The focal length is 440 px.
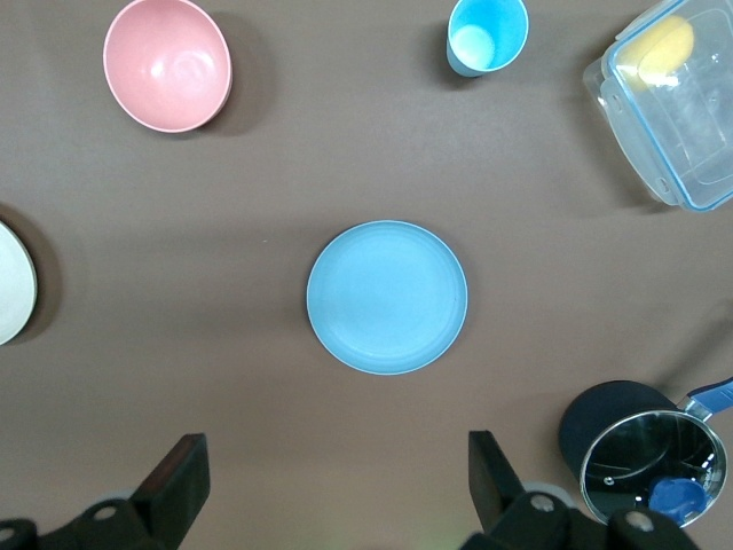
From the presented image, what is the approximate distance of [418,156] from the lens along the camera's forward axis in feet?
1.76

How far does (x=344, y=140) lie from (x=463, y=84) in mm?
154

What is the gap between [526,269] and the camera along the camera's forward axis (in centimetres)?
56.3

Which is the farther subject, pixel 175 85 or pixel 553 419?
pixel 553 419

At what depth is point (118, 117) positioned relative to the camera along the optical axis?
1.758 ft

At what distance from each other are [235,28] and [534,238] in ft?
1.43

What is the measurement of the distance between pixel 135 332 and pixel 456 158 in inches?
18.86

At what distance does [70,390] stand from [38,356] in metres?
0.06

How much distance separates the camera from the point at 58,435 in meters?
0.63

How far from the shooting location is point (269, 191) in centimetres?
55.1

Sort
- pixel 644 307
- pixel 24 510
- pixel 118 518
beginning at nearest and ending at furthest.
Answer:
1. pixel 118 518
2. pixel 644 307
3. pixel 24 510

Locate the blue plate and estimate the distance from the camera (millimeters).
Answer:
[388, 296], 572 millimeters

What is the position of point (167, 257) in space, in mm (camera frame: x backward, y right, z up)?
(-573, -262, 25)

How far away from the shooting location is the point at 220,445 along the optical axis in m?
0.63

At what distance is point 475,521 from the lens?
0.65 m

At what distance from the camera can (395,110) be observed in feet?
1.72

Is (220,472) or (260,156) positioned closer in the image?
(260,156)

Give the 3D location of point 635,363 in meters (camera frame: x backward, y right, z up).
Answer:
(-0.585, 0.354, -0.116)
